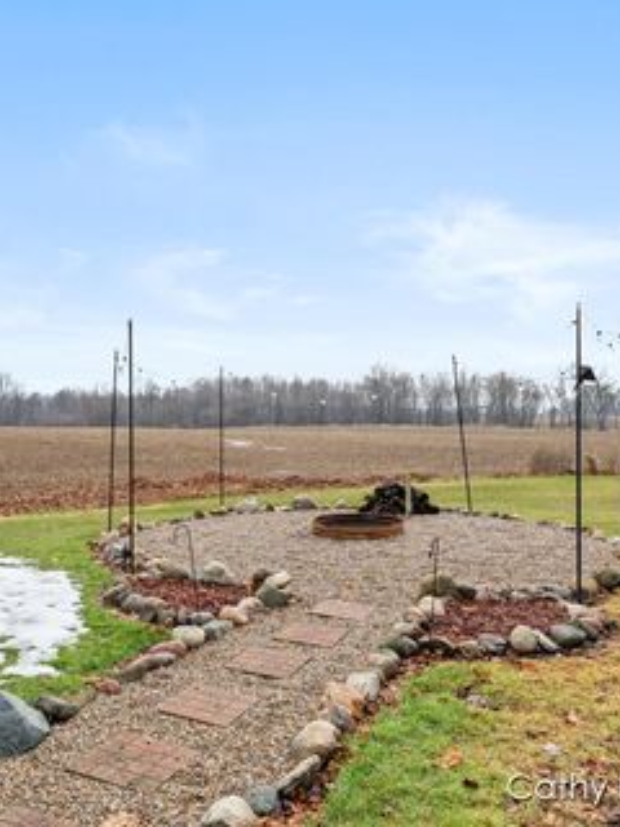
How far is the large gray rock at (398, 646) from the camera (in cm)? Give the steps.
Opposite edges: (382, 644), (419, 644)
Real size ≈ 36.1 cm
Size in pixels = 419 - 382 = 37 px
Focal length ≈ 740 px
Distance = focal length × real size / size in pixels = 740 × 36.1 / 37 = 722.0 cm
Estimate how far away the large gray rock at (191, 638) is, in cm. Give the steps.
Opposite edges: (171, 636), (206, 637)
Real size ≈ 36.9 cm
Size in pixels = √((206 - 171)² + (637 - 636)²) = 35 px
Distance = focal length × real size / size in pixels = 740 × 36.9 / 35 = 780.2 cm
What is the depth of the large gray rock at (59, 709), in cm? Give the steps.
Opposite edges: (33, 702), (76, 714)
Real size ≈ 35.7 cm
Size in pixels = √((76 - 33)² + (714 - 702)²) = 45 px
Distance = focal length × real size / size in pixels = 740 × 35.7 / 45 = 587.1 cm
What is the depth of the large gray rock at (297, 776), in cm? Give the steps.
Opposite edges: (279, 794), (322, 757)
Real size ≈ 36.6 cm
Size in pixels = √((322 - 279)² + (794 - 757)²) = 57 px
Distance = focal length × real size / size in pixels = 740 × 36.6 / 57 = 475.2 cm
